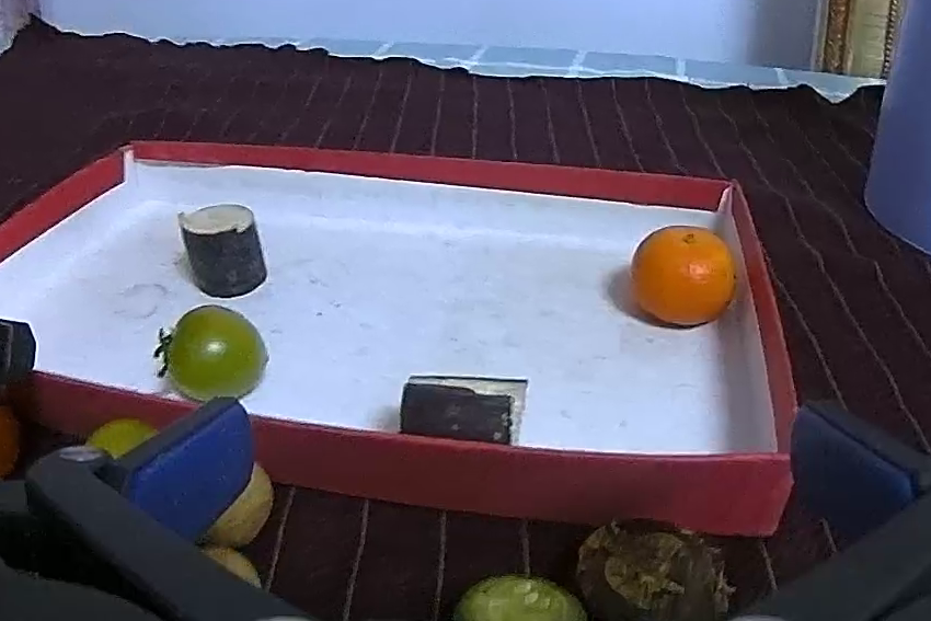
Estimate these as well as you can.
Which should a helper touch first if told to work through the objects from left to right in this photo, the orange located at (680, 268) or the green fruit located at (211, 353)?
The green fruit
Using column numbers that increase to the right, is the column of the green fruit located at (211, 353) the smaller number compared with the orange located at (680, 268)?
Yes
